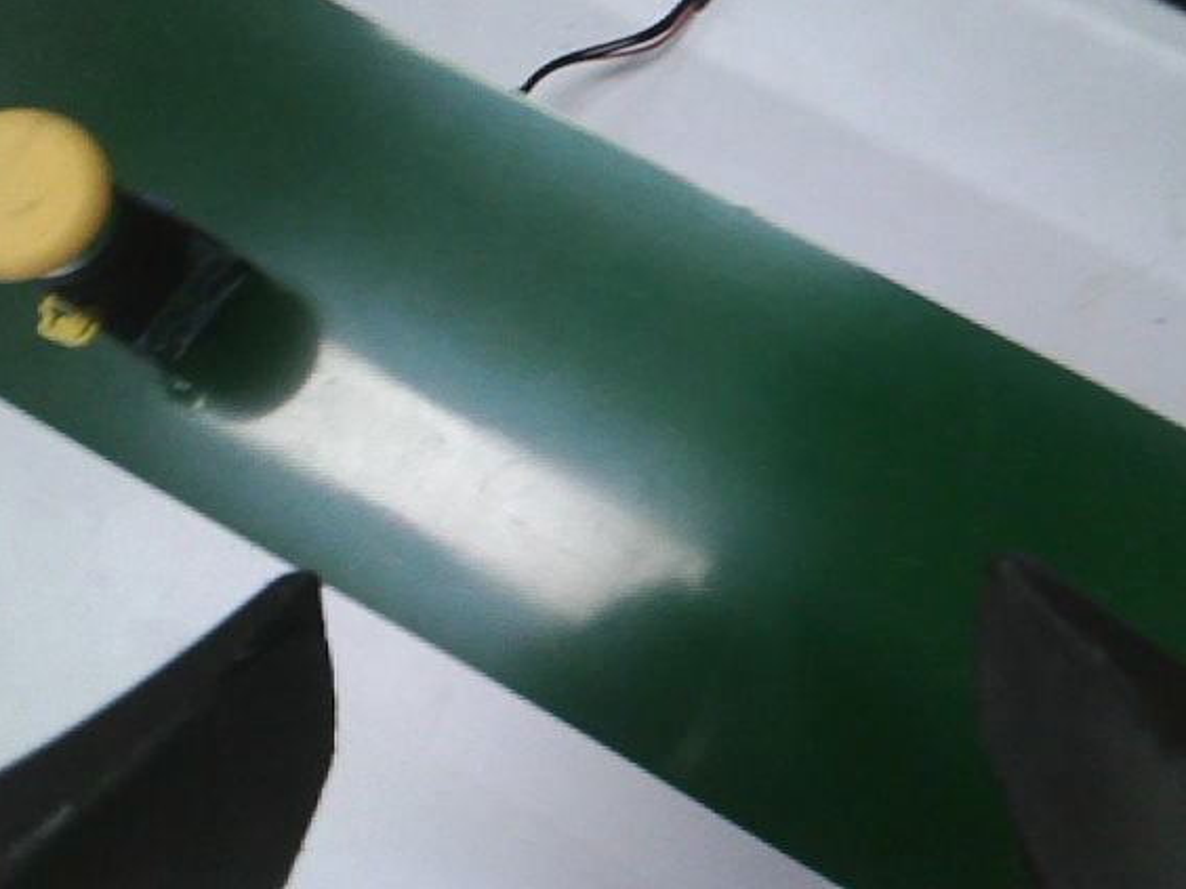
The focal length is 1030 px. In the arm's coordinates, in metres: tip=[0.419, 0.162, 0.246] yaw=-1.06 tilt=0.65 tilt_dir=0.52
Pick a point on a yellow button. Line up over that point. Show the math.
Yellow button: pixel (45, 169)
Where the gripper would land: (677, 660)
Error right in the image ~ -0.127 m
Error up in the image ~ 0.098 m
Image right, in the arm's axes = (cos(yaw), sin(yaw)) = (cos(-1.06), sin(-1.06)) = (0.489, -0.872)
Image up, in the arm's axes = (-sin(yaw), cos(yaw)) = (0.872, 0.489)
Move = error right * image right + error up * image up = -0.127 * (0.489, -0.872) + 0.098 * (0.872, 0.489) = (0.023, 0.159) m
Goal = tip + move = (0.419, 0.162) + (0.023, 0.159) = (0.442, 0.321) m
Distance to move = sqrt(0.023**2 + 0.159**2) = 0.161 m
Lined up already (within 0.02 m)? 0.161 >= 0.02, so no
